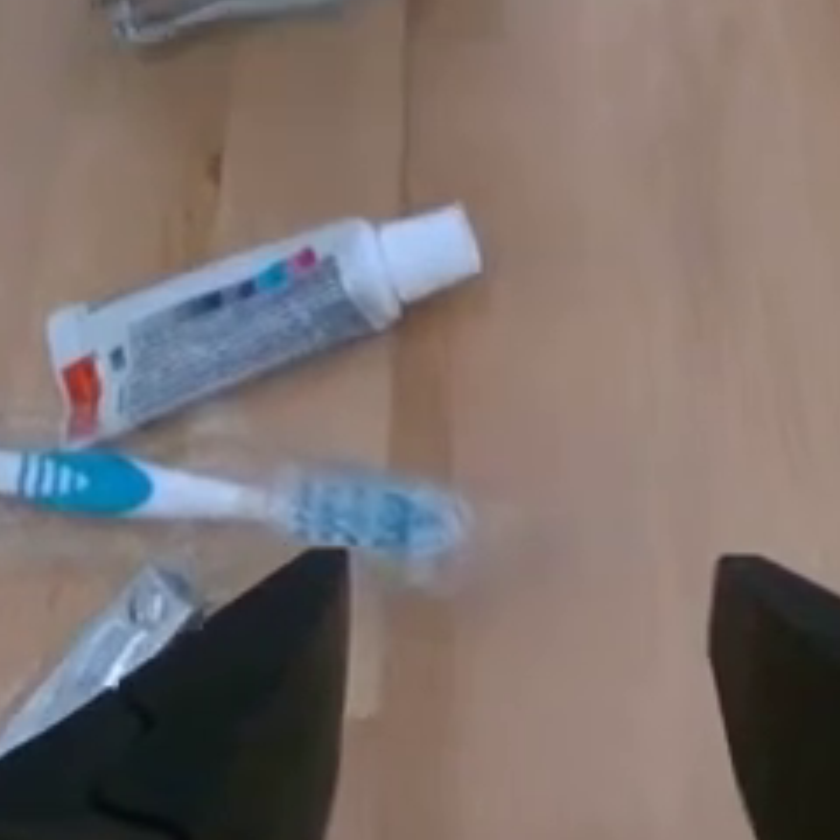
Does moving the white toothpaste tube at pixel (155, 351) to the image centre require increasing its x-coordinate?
Yes.
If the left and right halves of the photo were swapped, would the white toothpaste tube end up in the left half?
No.
